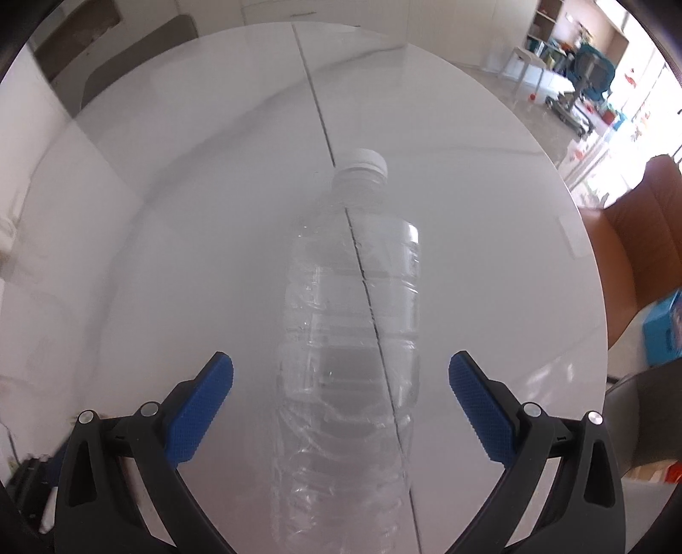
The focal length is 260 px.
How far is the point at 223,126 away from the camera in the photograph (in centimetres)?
19.8

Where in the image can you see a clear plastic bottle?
(353, 323)

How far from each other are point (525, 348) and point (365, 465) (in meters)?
0.114

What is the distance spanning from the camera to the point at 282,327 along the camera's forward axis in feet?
0.444

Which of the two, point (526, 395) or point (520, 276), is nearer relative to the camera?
point (526, 395)

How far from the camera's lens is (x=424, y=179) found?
6.57 inches

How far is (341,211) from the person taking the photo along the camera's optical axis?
0.159m

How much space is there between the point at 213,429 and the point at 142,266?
124 mm

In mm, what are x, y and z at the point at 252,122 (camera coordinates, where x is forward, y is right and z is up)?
(196, -79, 142)

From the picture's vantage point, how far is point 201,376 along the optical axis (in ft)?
0.273

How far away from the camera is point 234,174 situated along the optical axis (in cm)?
17.4

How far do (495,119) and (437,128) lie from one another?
84 mm

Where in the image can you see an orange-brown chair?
[643,230]

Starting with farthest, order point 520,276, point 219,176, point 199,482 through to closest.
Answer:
point 219,176 > point 520,276 > point 199,482

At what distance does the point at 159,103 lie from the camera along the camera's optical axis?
237 mm

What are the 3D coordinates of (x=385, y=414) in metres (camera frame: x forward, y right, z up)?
(0.119, 0.023, -0.068)

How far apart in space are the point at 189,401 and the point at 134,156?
27.9cm

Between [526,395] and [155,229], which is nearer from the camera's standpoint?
[526,395]

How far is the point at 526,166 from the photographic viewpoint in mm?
175
